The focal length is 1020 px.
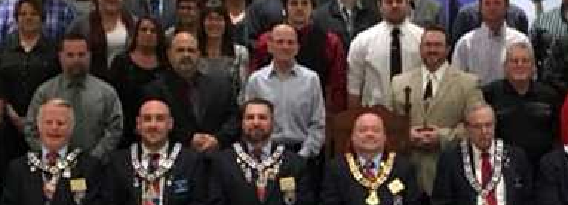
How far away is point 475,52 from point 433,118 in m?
0.58

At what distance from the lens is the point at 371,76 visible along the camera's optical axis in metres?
5.28

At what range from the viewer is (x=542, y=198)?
449 centimetres

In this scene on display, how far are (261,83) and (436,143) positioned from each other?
91 centimetres

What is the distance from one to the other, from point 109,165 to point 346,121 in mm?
1148

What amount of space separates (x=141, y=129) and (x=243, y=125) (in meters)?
0.45

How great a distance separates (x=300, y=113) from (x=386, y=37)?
676mm

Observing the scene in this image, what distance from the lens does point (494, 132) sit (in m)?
4.76

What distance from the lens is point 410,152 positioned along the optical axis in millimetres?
4890

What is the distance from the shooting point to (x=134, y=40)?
5150mm

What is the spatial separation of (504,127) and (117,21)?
2115 mm

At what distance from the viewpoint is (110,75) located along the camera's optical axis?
5140mm

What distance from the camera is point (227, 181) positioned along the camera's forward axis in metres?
4.55

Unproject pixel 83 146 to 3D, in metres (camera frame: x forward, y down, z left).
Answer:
(4.88, 0.21, 0.94)

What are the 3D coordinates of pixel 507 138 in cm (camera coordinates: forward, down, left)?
(492, 18, -110)

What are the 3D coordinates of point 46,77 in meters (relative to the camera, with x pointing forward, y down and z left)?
(5.15, -0.12, 1.16)

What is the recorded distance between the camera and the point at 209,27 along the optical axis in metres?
5.16

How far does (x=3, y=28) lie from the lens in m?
5.79
